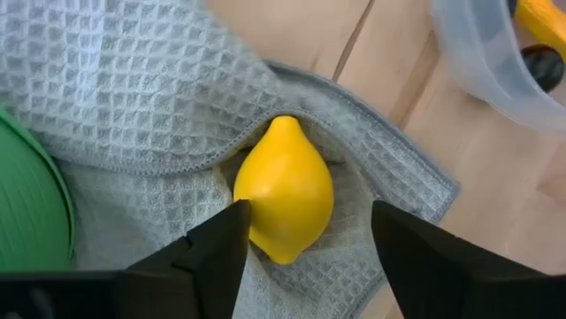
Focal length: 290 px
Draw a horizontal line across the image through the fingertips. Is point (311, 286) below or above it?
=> In the image, point (311, 286) is below the fingertips.
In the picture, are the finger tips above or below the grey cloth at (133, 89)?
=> The finger tips appear below the grey cloth at (133, 89) in the picture.
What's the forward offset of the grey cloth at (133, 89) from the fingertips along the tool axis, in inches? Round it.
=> Estimated 1 inch.
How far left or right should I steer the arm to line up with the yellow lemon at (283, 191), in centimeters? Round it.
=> Just about 1 centimeter left.
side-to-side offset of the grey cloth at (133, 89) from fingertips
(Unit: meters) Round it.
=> Something like 0.07 meters left.
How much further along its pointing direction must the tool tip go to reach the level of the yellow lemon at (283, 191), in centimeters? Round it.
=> That'd be 1 centimeter.
